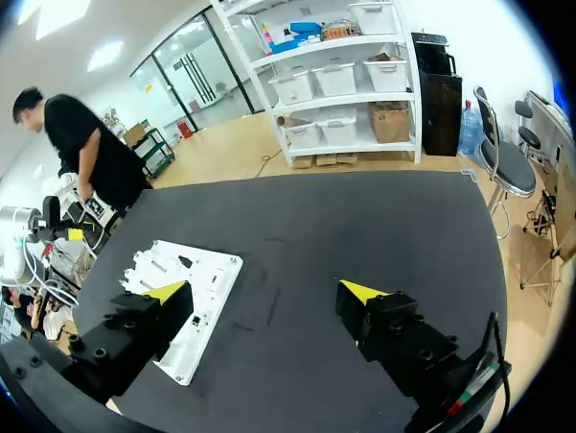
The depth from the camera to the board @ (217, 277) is 30.9 cm.
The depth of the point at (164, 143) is 268.8 cm.
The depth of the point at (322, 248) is 32.2 cm.
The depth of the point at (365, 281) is 26.1 cm.
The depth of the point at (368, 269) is 27.2 cm.
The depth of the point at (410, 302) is 6.9 cm.
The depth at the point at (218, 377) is 21.5 cm.
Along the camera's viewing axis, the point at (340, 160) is 152.3 cm out.
